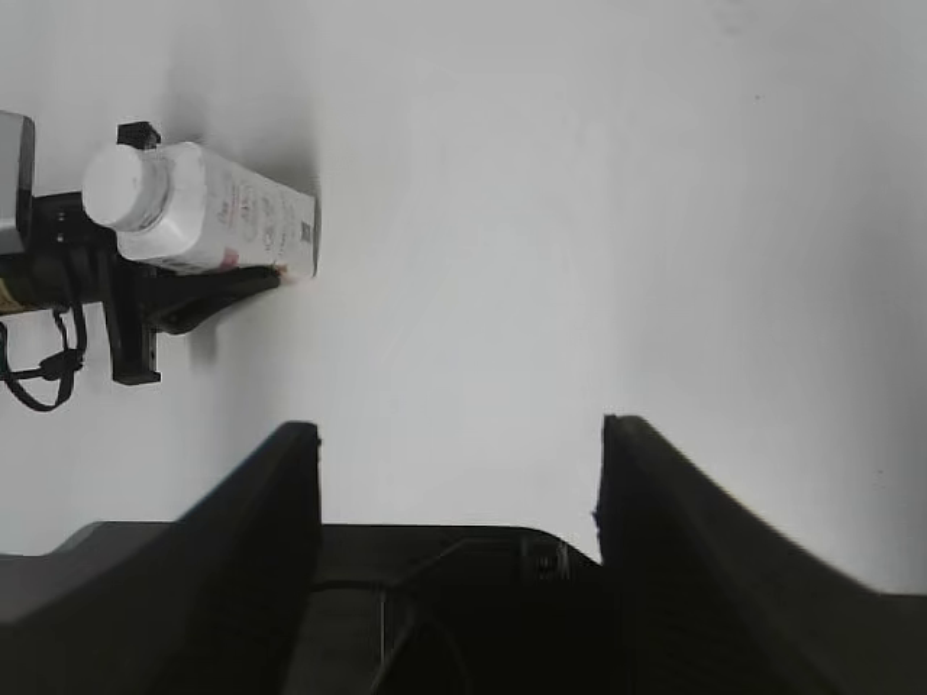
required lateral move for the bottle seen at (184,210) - Left.
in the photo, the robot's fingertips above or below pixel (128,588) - Above.
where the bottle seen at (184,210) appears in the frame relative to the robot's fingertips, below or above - Above.
